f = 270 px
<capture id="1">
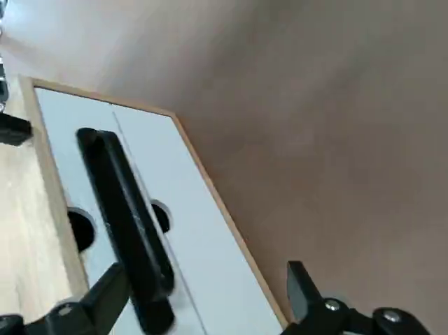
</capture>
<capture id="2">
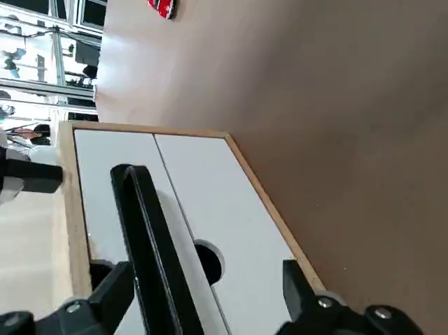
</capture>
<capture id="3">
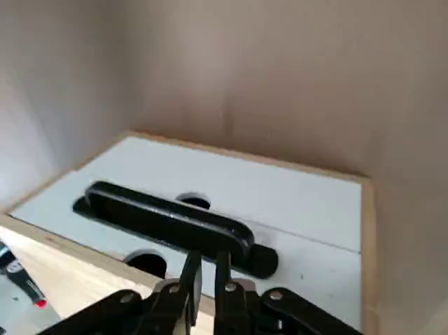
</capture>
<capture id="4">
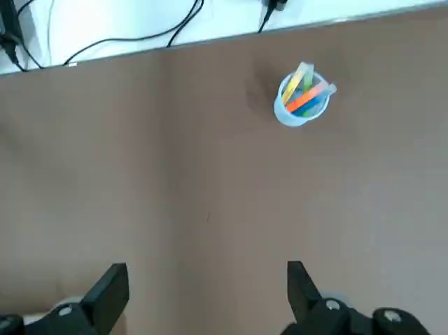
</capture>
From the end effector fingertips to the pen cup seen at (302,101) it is 42cm.
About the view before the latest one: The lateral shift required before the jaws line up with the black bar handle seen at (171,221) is 3cm left.
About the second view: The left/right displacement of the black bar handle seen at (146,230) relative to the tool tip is 5cm left.
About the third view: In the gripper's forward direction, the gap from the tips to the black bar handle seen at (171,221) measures 6cm.
